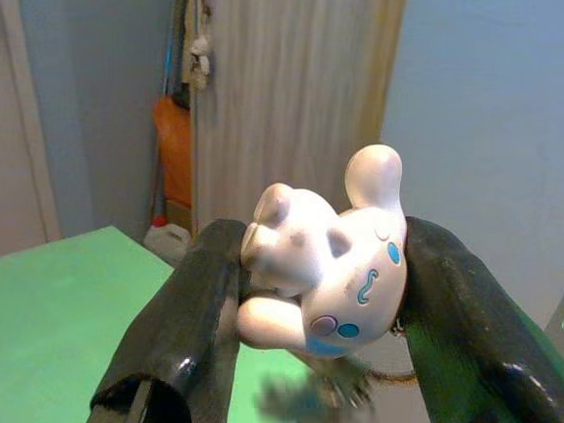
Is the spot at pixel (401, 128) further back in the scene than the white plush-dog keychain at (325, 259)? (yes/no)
yes
